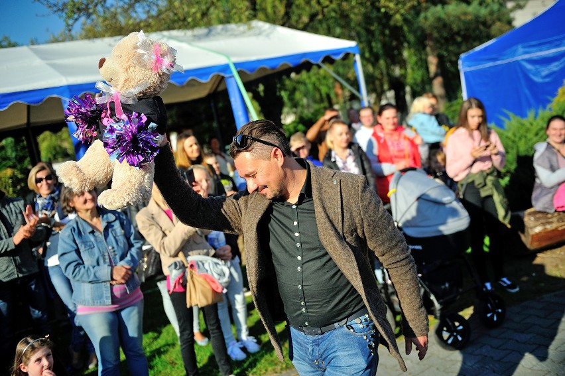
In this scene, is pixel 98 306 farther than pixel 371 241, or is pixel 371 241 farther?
pixel 98 306

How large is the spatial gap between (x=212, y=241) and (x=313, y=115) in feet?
30.4

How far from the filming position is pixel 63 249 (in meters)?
3.99

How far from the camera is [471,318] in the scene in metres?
5.26

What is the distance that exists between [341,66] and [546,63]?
684 cm

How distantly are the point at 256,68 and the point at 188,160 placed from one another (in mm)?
3070

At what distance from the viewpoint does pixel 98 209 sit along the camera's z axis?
4227mm

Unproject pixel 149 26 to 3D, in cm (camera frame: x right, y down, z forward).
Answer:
(-320, -387, 1216)

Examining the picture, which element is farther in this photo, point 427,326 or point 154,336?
point 154,336

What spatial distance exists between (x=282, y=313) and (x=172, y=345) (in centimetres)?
324

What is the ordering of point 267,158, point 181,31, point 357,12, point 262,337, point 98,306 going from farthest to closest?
point 357,12, point 181,31, point 262,337, point 98,306, point 267,158

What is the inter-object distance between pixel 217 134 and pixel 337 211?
10.9 meters

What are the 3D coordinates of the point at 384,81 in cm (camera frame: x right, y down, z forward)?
(363, -376, 1792)

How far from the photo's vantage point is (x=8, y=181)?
37.2ft

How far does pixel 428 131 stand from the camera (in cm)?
839

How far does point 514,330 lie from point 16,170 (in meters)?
11.9

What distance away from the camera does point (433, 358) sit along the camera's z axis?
4.55 metres

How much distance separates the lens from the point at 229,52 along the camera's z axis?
332 inches

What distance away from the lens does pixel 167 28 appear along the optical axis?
489 inches

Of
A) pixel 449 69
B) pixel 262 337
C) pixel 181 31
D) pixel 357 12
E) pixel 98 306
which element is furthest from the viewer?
pixel 449 69

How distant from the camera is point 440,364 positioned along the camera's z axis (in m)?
4.42

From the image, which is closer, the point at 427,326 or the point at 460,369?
the point at 427,326

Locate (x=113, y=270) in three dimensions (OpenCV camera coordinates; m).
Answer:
(-1.32, 0.64, 3.93)
